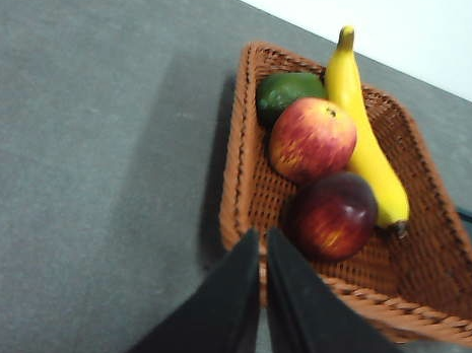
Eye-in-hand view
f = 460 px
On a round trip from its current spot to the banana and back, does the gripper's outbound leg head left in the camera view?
No
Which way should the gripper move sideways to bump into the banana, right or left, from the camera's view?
Right
